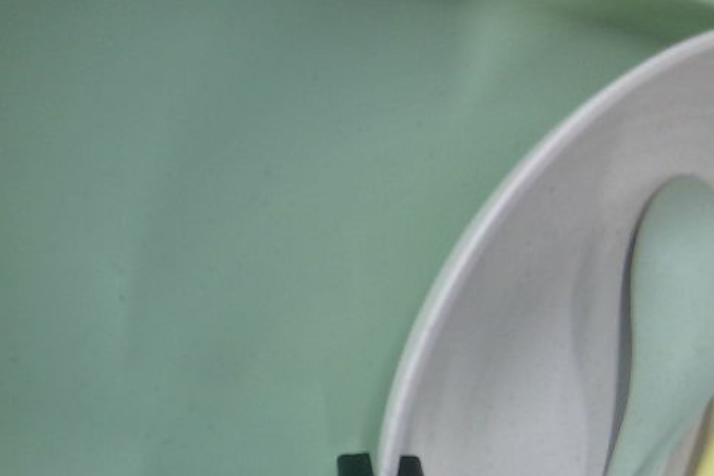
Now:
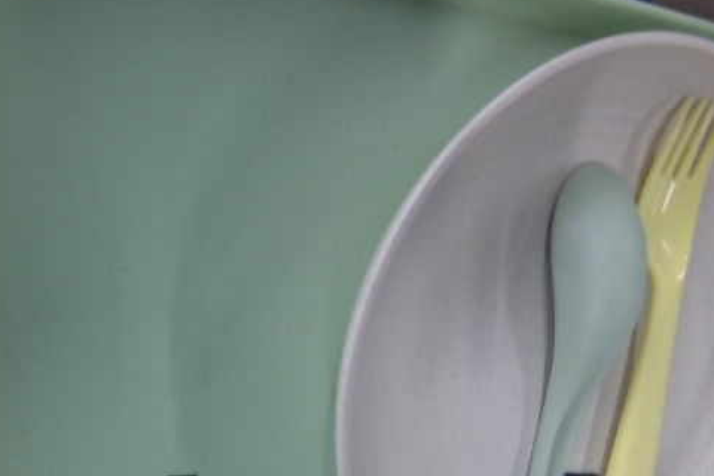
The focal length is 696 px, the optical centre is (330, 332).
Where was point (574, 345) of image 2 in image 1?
[655, 392]
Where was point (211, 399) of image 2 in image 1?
[226, 450]
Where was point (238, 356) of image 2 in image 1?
[260, 399]
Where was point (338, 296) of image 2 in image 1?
[381, 330]
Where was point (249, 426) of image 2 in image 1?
out of view
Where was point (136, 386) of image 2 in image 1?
[136, 434]
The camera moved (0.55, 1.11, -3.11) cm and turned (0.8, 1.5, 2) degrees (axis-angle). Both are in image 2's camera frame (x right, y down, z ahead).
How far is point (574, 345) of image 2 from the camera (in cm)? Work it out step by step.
Same point in image 1: (655, 392)
Lens distortion: small
Without the rotation = (655, 392) rotated by (-0.8, -1.5, -2) degrees = (635, 390)
Disparity in x = 635 - 574 = 61 px
Pixels from centre = 635 - 330 = 305 px
Depth = (focal length · move right - pixels from centre · move ahead) / disparity = (696 · 0.55 - 305 · (-3.11)) / 61 = (382.8 - (-948.55)) / 61 = 1331.35 / 61 = 21.8 cm
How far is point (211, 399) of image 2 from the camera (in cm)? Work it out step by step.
Same point in image 1: (226, 450)
Lens distortion: small
Without the rotation = (226, 450) rotated by (-0.8, -1.5, -2) degrees = (211, 464)
Disparity in y = 464 - 399 = 65 px
Pixels from centre = 464 - 332 = 132 px
Depth = (focal length · move down - pixels from centre · move ahead) / disparity = (696 · 1.11 - 132 · (-3.11)) / 65 = (772.56 - (-410.52)) / 65 = 1183.08 / 65 = 18.2 cm
